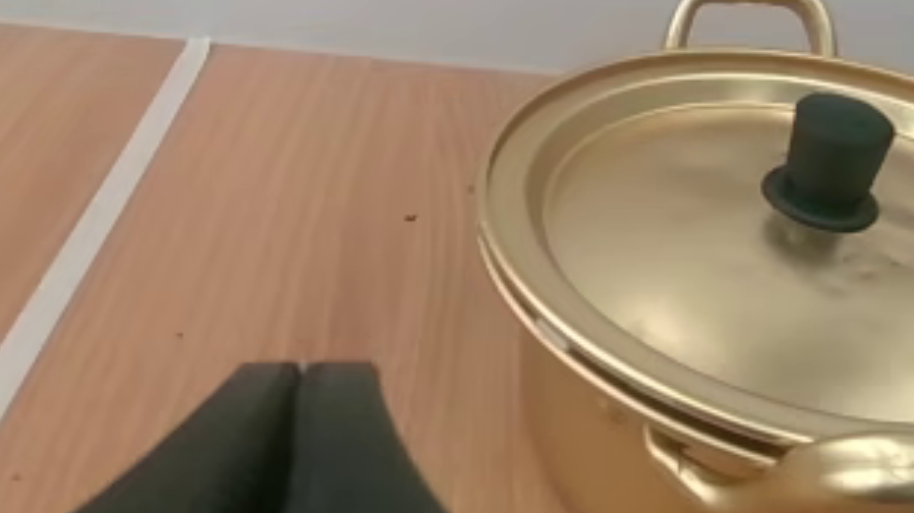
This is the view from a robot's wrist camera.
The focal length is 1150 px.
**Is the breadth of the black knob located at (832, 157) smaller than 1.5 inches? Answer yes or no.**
Yes

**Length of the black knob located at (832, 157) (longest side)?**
Around 1.3 inches

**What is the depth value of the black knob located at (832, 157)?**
Around 10.5 inches

